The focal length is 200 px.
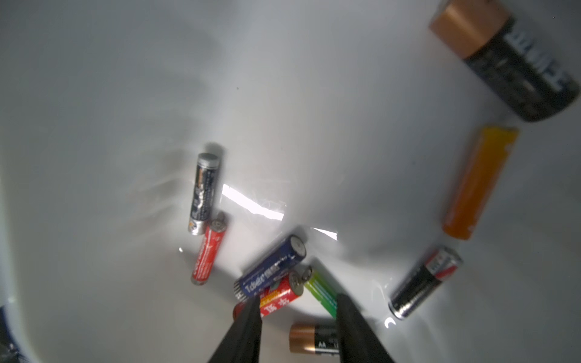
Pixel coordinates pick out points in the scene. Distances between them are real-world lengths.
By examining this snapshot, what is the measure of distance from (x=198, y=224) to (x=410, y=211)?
11.0 cm

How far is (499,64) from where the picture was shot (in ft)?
0.212

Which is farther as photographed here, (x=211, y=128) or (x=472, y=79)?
(x=211, y=128)

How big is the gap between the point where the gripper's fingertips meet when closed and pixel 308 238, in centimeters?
3.1

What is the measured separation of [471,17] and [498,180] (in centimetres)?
6.0

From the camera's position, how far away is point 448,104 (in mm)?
79

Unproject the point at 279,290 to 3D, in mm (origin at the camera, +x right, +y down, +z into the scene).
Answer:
(-7, 55, 115)

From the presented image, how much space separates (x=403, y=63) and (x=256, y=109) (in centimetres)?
6.1

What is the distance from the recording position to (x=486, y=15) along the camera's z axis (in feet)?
0.203

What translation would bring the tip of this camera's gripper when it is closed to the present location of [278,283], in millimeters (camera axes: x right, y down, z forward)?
(-8, 1, 21)

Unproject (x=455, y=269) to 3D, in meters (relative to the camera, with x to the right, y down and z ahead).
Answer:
(0.080, 0.038, 0.099)

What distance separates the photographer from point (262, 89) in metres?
0.090

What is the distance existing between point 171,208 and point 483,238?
0.157 metres

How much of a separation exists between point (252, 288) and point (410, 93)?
11.8cm

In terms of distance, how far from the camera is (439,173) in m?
0.088

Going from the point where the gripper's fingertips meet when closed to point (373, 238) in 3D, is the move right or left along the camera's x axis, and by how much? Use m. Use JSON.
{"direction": "right", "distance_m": 0.041}

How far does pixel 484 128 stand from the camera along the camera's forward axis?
0.079 meters

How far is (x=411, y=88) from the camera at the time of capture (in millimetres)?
79

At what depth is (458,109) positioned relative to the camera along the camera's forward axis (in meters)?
0.079

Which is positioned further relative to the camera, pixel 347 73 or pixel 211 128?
pixel 211 128

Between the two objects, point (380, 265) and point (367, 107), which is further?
point (380, 265)

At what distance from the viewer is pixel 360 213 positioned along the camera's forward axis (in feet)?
0.334

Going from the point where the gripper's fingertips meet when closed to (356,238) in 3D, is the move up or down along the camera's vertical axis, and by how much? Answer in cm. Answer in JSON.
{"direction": "up", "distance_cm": 2.5}

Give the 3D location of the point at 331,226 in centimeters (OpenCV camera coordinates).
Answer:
(2.1, 2.0, 10.7)

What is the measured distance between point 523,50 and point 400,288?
103mm
